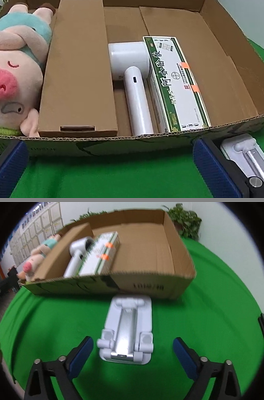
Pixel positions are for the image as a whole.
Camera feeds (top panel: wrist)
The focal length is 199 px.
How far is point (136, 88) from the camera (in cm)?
28.0
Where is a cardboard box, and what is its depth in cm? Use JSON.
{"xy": [255, 83], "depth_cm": 32.0}
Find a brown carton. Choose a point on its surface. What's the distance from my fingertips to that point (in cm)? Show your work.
Where the fingertips would meet: at (109, 129), depth ≈ 13.1 cm
Brown carton: at (77, 67), depth ≈ 25.6 cm
Ahead = object depth - fingertip depth = 25.6 - 13.1 = 12.5 cm
Right of the fingertips ≈ -4.1 cm
Down from the fingertips ≈ -4.8 cm
Total distance = sqrt(ahead^2 + right^2 + down^2) = sqrt(12.5^2 + (-4.1)^2 + (-4.8)^2) = 14.0 cm
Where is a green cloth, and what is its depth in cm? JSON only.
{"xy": [109, 196], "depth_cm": 20.8}
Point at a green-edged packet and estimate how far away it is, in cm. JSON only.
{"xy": [174, 83], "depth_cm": 29.4}
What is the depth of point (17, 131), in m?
0.220
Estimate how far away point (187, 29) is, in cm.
46.1
